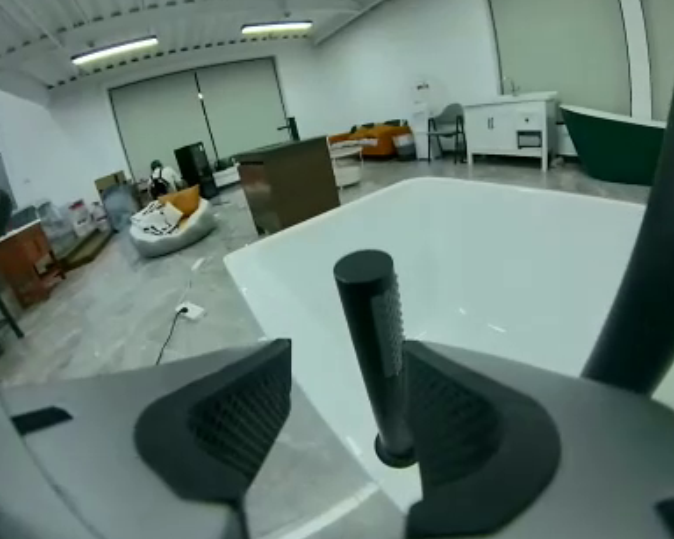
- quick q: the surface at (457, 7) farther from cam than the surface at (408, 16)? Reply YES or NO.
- NO
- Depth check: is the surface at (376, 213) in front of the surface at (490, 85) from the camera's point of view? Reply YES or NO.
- YES
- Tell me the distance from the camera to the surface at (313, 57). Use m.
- 4.77 m
